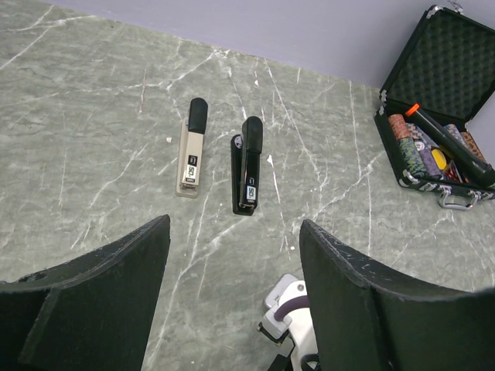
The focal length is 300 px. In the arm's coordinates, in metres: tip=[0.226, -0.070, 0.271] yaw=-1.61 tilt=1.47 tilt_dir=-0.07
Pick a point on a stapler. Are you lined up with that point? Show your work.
Stapler: pixel (193, 129)
Where the gripper would land if lowered straight down: (159, 316)
Error right in the image ≈ -0.001 m
Error up in the image ≈ 0.246 m
Image right, in the arm's axes = (cos(yaw), sin(yaw)) = (cos(-1.61), sin(-1.61)) = (-0.039, -0.999)
Image up, in the arm's axes = (-sin(yaw), cos(yaw)) = (0.999, -0.039)
Move = error right * image right + error up * image up = -0.001 * (-0.039, -0.999) + 0.246 * (0.999, -0.039) = (0.246, -0.009) m
Goal = tip + move = (0.226, -0.070) + (0.246, -0.009) = (0.472, -0.079) m
Distance to move = sqrt(0.246^2 + (-0.009)^2) = 0.246 m
Lined up (within 0.02 m)? 0.246 >= 0.02, so no
